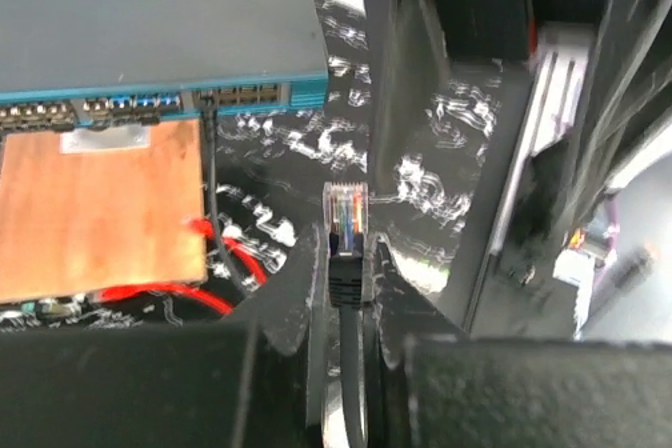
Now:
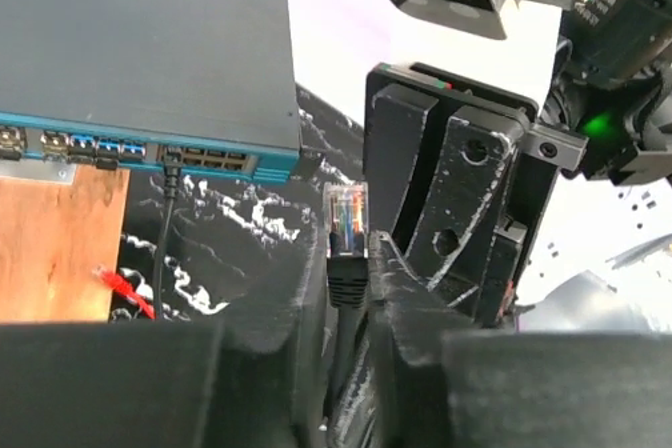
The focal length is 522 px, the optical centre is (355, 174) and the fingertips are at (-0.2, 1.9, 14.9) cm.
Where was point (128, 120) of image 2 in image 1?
[156, 73]
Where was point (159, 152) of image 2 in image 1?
[194, 99]
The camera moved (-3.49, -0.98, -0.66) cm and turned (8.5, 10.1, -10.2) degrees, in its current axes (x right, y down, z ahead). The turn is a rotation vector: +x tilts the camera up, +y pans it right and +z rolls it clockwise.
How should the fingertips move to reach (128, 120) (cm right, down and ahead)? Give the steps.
Match in image 1: (156, 73)
Lens distortion: small
With the camera's turn undone = (156, 73) rotated by (-8.5, -10.1, 10.2) degrees = (65, 102)
Parallax in x = 65 - 128 = -63 px
Pixels from centre = 65 - 355 = -290 px
Depth = (focal length * move right - pixels from centre * move ahead) / parallax = (522 * (-3.49) - (-290) * (-0.66)) / (-63) = (-1821.78 - 191.4) / (-63) = -2013.18 / (-63) = 32.0 cm
Right of the camera = (x - centre x) * depth / focal length = (128 - 355) * 32.0 / 522 = -13.9 cm
Down from the camera = (y - centre y) * depth / focal length = (120 - 174) * 32.0 / 522 = -3.3 cm
Offset = (right, down, depth) - fingertips = (-13.9, -3.3, 32.0) - (-0.2, 1.9, 14.9) = (-13.7, -5.2, 17.1) cm
Between the fingers? no
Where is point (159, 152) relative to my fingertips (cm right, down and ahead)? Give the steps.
Match in image 1: (194, 99)
Lens distortion: small
With the camera's turn undone = (194, 99) rotated by (-8.5, -10.1, 10.2) degrees = (100, 137)
Parallax in x = 100 - 159 = -59 px
Pixels from centre = 100 - 355 = -255 px
Depth = (focal length * move right - pixels from centre * move ahead) / parallax = (522 * (-3.49) - (-255) * (-0.66)) / (-59) = (-1821.78 - 168.3) / (-59) = -1990.08 / (-59) = 33.7 cm
Right of the camera = (x - centre x) * depth / focal length = (159 - 355) * 33.7 / 522 = -12.7 cm
Down from the camera = (y - centre y) * depth / focal length = (152 - 174) * 33.7 / 522 = -1.4 cm
Offset = (right, down, depth) - fingertips = (-12.7, -1.4, 33.7) - (-0.2, 1.9, 14.9) = (-12.5, -3.3, 18.8) cm
Between the fingers? no
